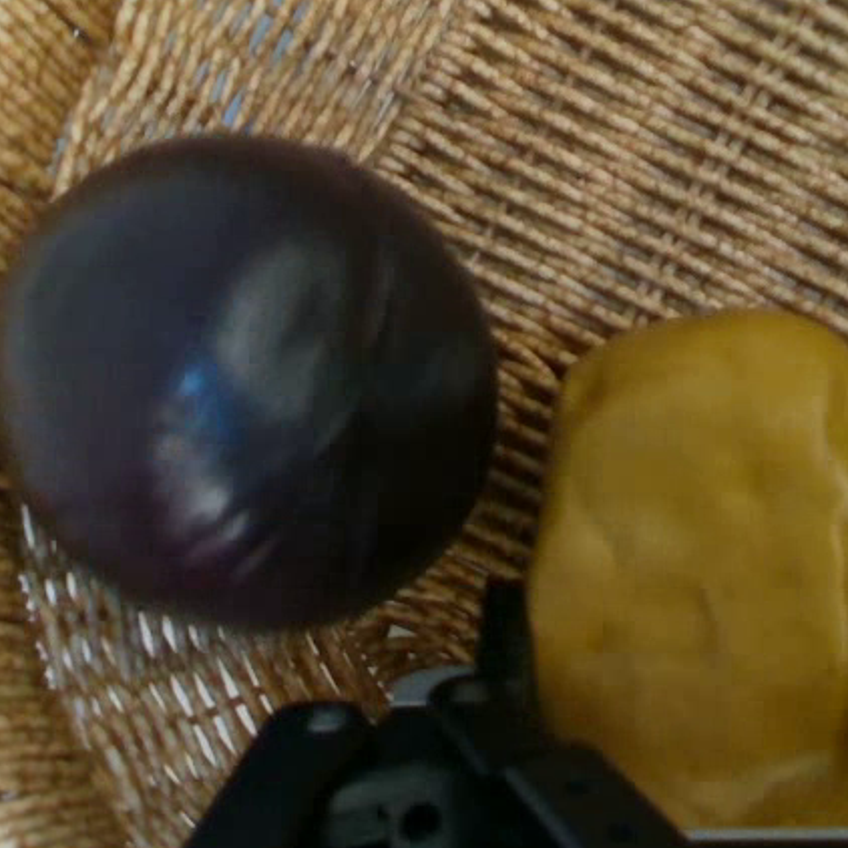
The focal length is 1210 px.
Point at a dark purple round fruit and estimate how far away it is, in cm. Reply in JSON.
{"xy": [244, 356], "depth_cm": 16.8}
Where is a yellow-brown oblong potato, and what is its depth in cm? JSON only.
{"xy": [718, 559], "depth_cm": 16.5}
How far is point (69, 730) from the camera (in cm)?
19.5
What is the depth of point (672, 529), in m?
0.168
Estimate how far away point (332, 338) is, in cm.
17.2
